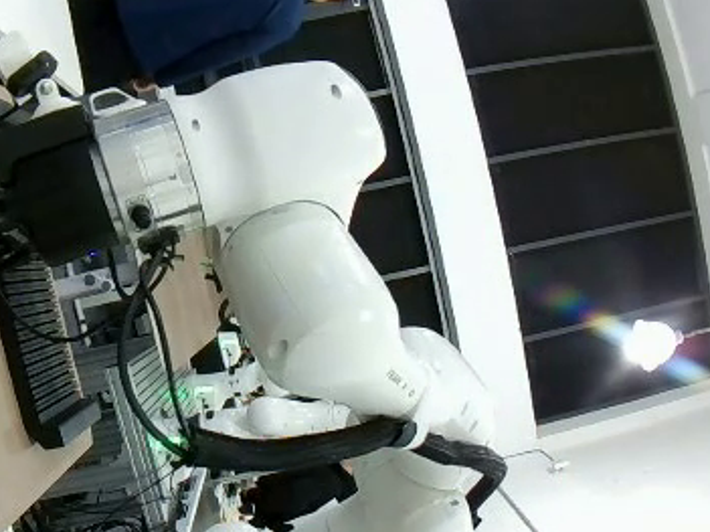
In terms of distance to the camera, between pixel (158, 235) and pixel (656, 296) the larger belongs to pixel (656, 296).
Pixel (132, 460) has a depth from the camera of 1.79 m.
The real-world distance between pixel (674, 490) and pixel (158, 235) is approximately 5.14 m.
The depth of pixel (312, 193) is 0.45 m.
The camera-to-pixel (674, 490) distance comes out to 4.70 m.
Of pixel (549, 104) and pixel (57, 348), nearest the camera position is pixel (57, 348).
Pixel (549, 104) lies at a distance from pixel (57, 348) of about 5.60 m.
